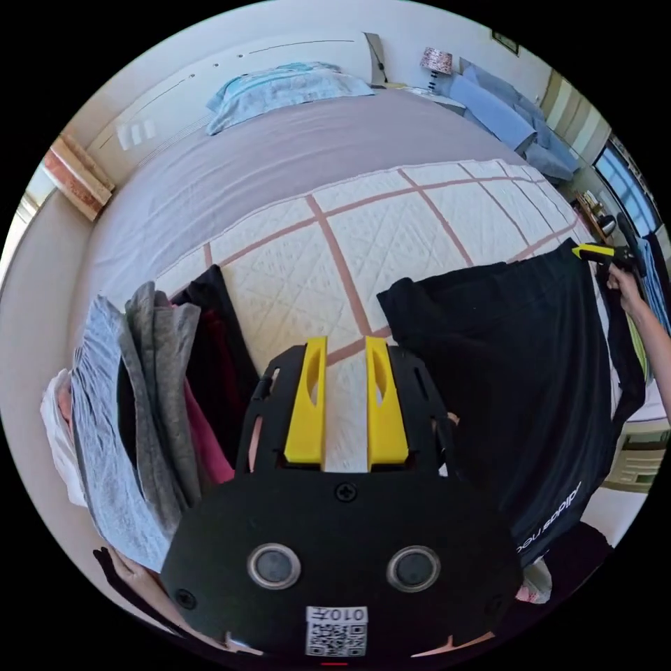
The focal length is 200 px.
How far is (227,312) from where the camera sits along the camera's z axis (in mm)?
198

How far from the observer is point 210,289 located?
0.202 metres

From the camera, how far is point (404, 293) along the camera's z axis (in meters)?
0.186

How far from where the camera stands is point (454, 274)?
0.630 feet

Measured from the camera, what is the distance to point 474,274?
0.192m
